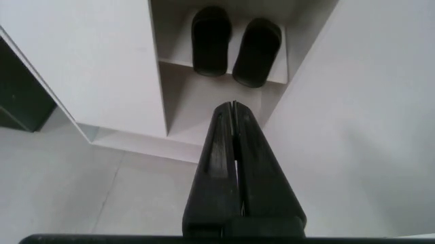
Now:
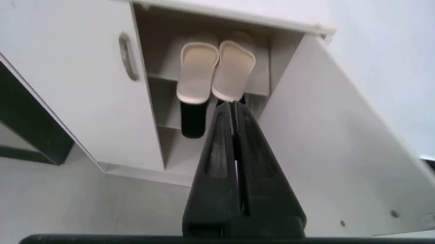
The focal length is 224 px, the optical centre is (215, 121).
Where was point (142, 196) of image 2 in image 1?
[135, 173]
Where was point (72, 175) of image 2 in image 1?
[50, 146]
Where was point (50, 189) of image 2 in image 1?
[22, 162]
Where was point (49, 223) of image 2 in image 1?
[15, 203]
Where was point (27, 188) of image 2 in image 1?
out of view
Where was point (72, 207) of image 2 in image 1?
[46, 184]
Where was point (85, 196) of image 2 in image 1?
[64, 171]
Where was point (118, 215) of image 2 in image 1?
[103, 196]
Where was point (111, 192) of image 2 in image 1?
[97, 168]
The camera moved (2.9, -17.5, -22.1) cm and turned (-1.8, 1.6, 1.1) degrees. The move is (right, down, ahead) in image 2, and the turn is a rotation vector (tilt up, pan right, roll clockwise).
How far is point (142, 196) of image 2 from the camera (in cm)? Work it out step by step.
Match in image 1: (135, 173)
Lens distortion: small
Without the rotation = (135, 173) rotated by (1.8, -1.6, -1.1) degrees = (129, 168)
Disparity in y = 168 - 196 = -28 px
Pixels from centre = 168 - 121 = 47 px
Depth = (focal length * move down - pixels from centre * move ahead) / disparity = (224 * (-17.5) - 47 * (-22.1)) / (-28) = (-3920 - (-1038.7)) / (-28) = -2881.3 / (-28) = 102.9 cm
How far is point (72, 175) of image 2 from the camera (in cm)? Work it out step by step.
Match in image 1: (50, 146)
Lens distortion: small
Without the rotation = (50, 146) rotated by (1.8, -1.6, -1.1) degrees = (41, 143)
Disparity in y = 143 - 175 = -32 px
Pixels from centre = 143 - 121 = 22 px
Depth = (focal length * move down - pixels from centre * move ahead) / disparity = (224 * (-17.5) - 22 * (-22.1)) / (-32) = (-3920 - (-486.2)) / (-32) = -3433.8 / (-32) = 107.3 cm
